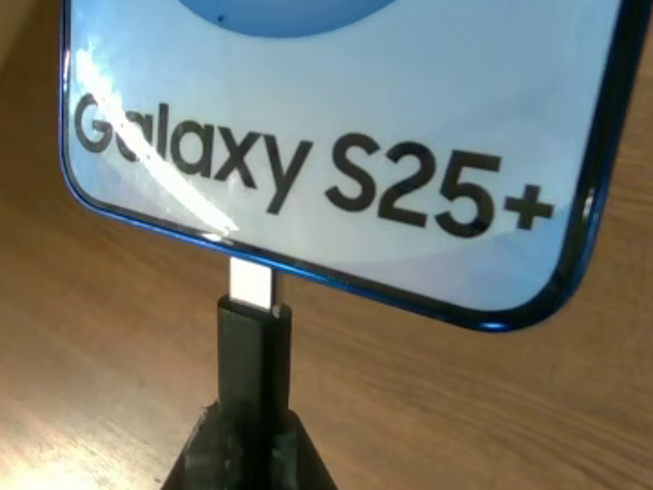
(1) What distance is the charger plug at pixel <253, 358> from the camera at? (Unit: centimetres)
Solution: I'd estimate 8 cm.
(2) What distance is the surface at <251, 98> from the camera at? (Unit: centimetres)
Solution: I'd estimate 7 cm.
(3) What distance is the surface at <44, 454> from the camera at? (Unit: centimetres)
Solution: I'd estimate 54 cm.
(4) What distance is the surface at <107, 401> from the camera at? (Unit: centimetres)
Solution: I'd estimate 53 cm.
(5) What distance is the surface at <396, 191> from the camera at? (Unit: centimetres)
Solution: I'd estimate 7 cm.
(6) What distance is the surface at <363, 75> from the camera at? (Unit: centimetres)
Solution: I'd estimate 7 cm.
